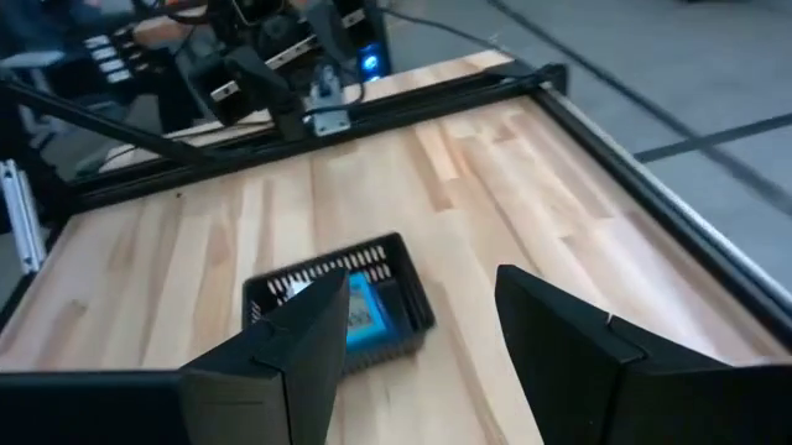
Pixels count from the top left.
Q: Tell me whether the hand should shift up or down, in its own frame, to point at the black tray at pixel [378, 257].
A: Down.
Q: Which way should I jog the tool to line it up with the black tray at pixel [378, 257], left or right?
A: Left.
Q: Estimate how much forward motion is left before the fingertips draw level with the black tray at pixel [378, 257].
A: 262 mm.
